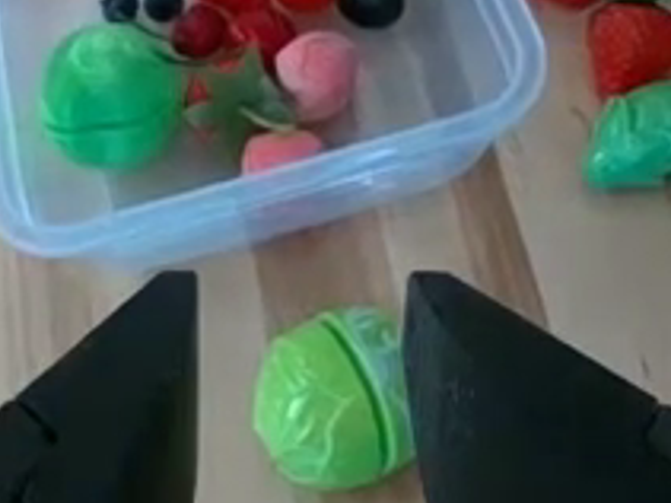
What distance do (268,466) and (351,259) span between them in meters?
0.073

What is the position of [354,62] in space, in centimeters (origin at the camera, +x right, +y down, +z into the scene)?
(0.6, -6.7, 36.0)

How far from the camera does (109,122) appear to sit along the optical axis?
335 mm

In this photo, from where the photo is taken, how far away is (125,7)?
0.384m

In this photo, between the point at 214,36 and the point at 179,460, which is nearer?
the point at 179,460

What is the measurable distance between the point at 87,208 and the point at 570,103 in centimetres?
17.4

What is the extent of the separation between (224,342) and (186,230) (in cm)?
4.7

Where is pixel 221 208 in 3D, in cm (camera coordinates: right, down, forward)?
(-3.5, -1.3, 30.7)

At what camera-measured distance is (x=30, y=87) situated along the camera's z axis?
14.78 inches

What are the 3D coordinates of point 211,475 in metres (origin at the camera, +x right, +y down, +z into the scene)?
(-0.040, 0.070, 0.328)

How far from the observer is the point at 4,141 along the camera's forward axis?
308mm

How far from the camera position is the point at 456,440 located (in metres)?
0.093

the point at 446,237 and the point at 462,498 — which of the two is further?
the point at 446,237

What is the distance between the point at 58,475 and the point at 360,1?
1.058 feet

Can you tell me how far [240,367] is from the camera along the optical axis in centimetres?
34.1

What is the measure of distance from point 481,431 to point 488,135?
0.223 meters

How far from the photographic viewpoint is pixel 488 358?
0.087 m

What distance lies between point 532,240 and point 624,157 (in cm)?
4.0

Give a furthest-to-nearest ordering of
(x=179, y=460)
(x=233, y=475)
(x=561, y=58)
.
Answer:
(x=561, y=58)
(x=233, y=475)
(x=179, y=460)

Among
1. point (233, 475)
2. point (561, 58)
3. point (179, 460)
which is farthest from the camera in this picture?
point (561, 58)

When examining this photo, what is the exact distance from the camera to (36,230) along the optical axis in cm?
29.3

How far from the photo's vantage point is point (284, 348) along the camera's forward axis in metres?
0.309

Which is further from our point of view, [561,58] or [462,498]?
[561,58]
